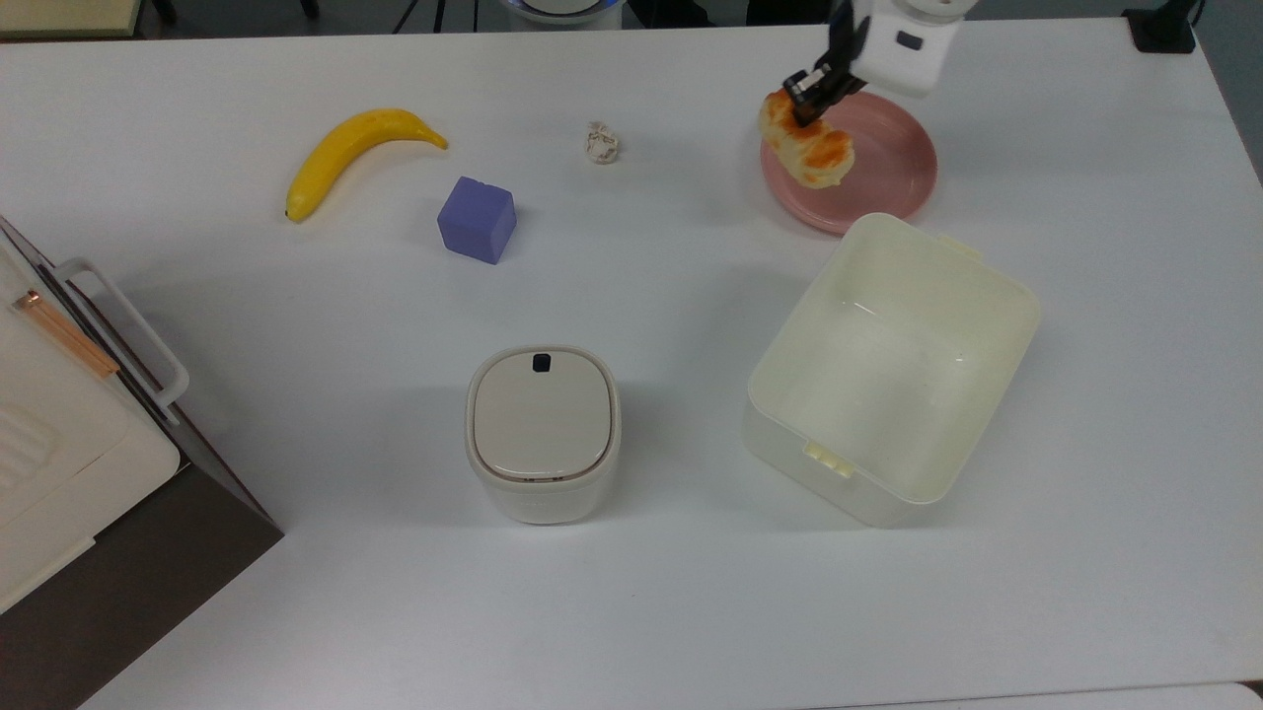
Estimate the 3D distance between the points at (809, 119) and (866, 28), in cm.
19.6
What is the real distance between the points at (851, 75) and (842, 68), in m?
0.020
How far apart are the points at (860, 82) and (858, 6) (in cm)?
12.5
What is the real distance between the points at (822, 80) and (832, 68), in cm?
1.4
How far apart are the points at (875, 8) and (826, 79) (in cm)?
10.9
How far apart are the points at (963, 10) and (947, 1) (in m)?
0.024
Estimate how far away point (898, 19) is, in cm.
66.2
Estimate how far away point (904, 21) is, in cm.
66.2
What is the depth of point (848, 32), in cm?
72.5
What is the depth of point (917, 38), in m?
0.665
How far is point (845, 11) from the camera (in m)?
0.724
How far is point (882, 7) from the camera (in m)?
0.660
